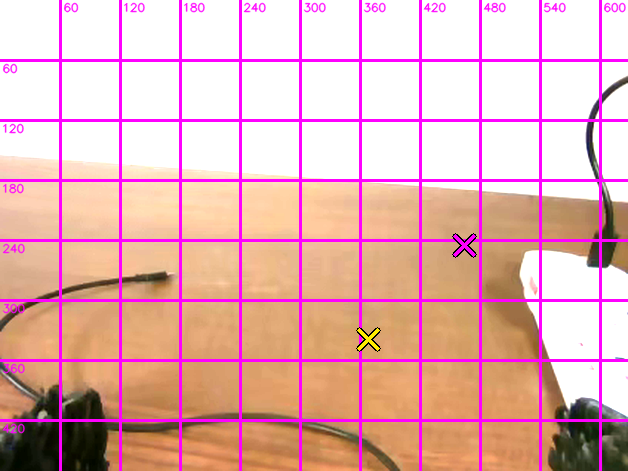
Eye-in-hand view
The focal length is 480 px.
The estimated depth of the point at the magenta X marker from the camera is 19 inches.
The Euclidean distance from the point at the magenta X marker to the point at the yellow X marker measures 7 inches.
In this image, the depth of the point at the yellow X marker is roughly 14 inches.
